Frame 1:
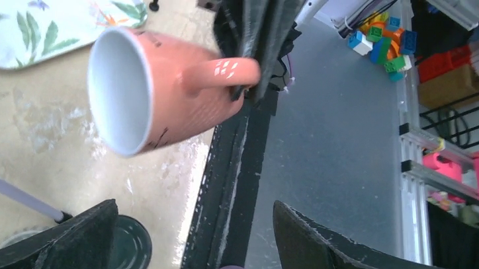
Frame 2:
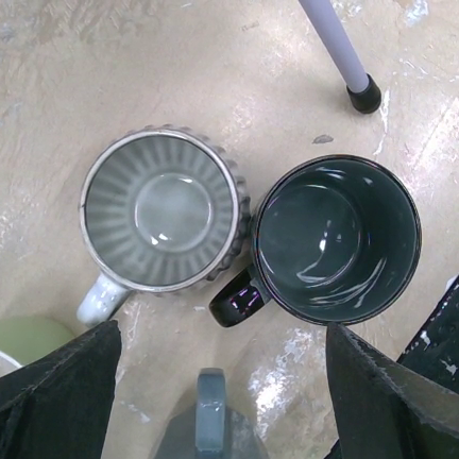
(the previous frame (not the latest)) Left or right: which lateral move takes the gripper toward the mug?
left

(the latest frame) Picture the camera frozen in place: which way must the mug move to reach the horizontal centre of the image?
left

